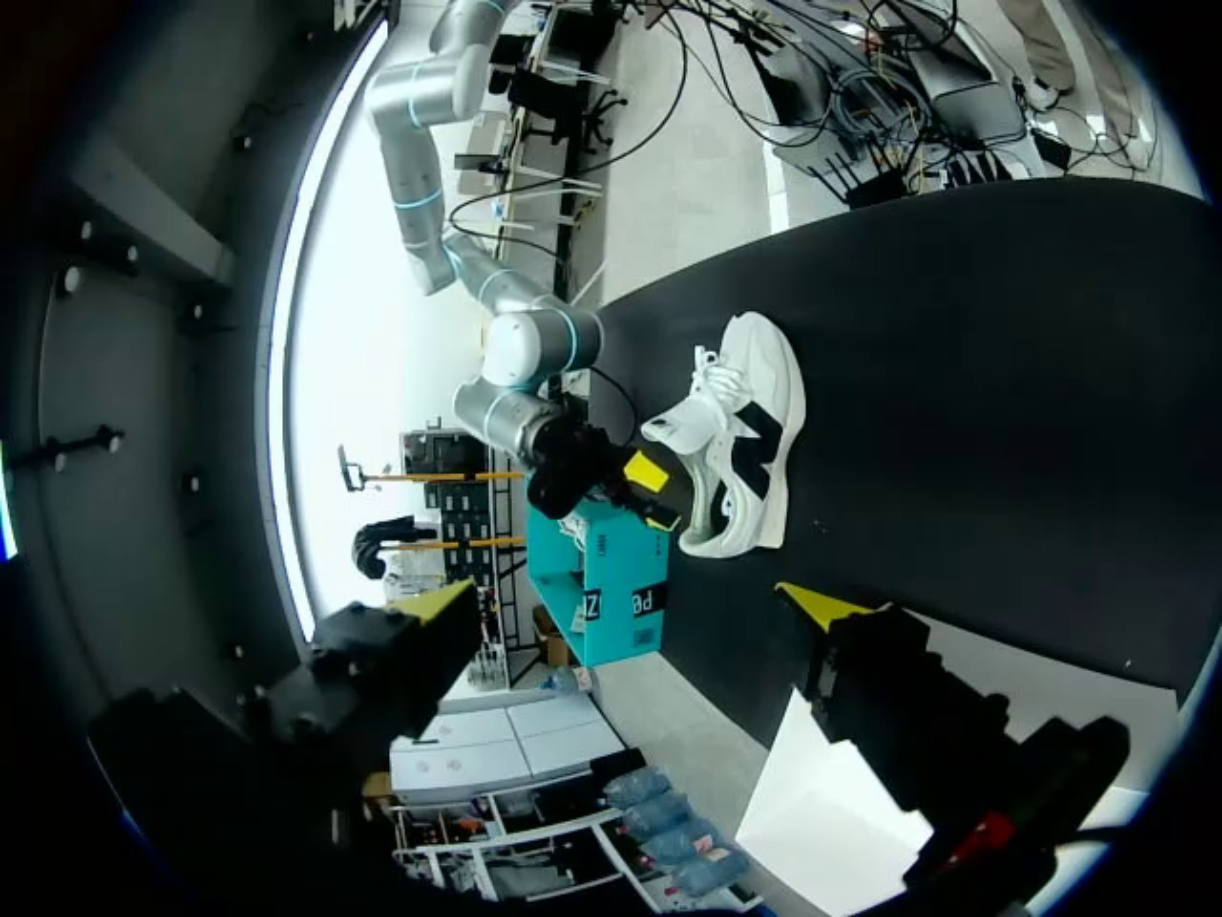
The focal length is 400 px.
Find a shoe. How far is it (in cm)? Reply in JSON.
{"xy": [739, 419], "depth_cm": 42.3}
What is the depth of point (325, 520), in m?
2.747
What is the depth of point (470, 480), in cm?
288.4
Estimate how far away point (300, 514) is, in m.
2.630
